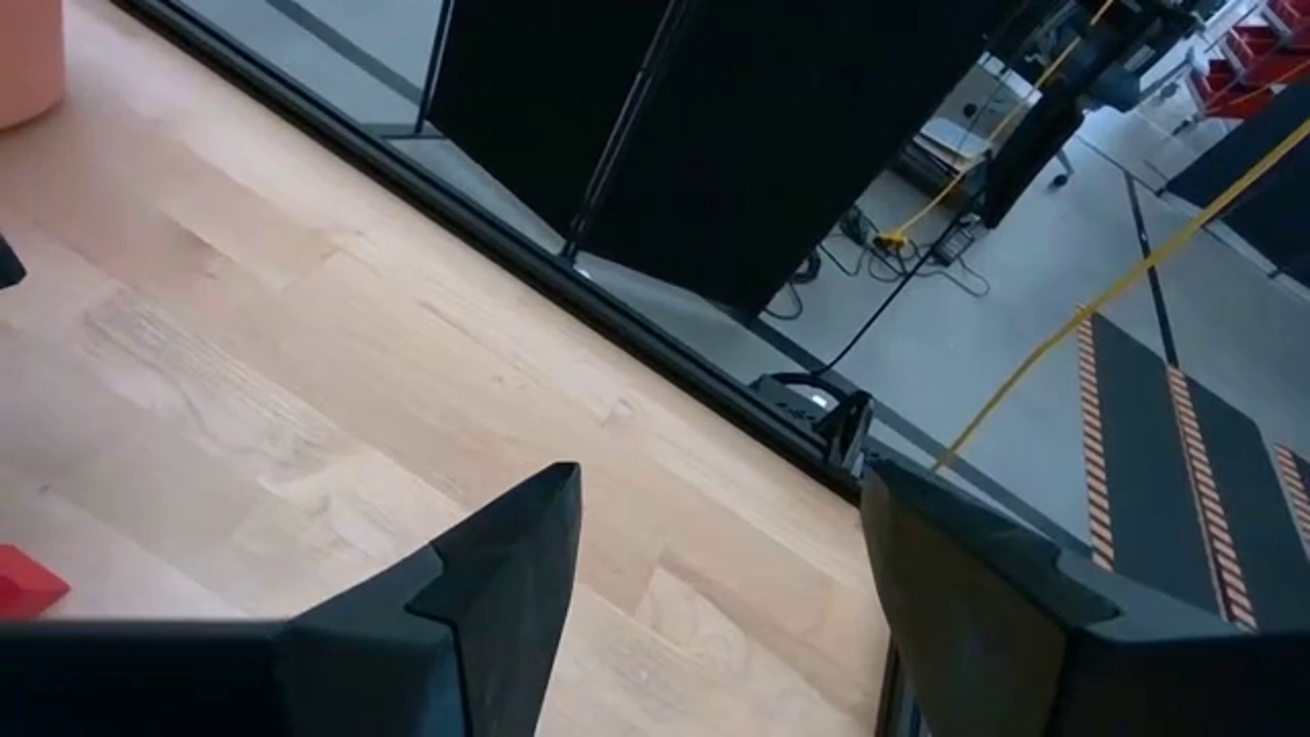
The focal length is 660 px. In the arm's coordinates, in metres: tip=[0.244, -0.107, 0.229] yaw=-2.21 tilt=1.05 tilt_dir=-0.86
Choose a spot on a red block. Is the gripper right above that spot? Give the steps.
Red block: at (33, 586)
Spot straight below the gripper: (483, 727)
Error right in the image ≈ -0.176 m
Error up in the image ≈ 0.032 m
Image right, in the arm's axes = (cos(yaw), sin(yaw)) = (cos(-2.21), sin(-2.21)) = (-0.597, -0.803)
Image up, in the arm's axes = (-sin(yaw), cos(yaw)) = (0.803, -0.597)
Move = error right × image right + error up × image up = -0.176 × (-0.597, -0.803) + 0.032 × (0.803, -0.597) = (0.131, 0.122) m
Goal = tip + move = (0.244, -0.107) + (0.131, 0.122) = (0.375, 0.015) m
Length of the move = √(0.131² + 0.122²) = 0.179 m
Lined up (within 0.02 m)? 0.179 ≥ 0.02, so no
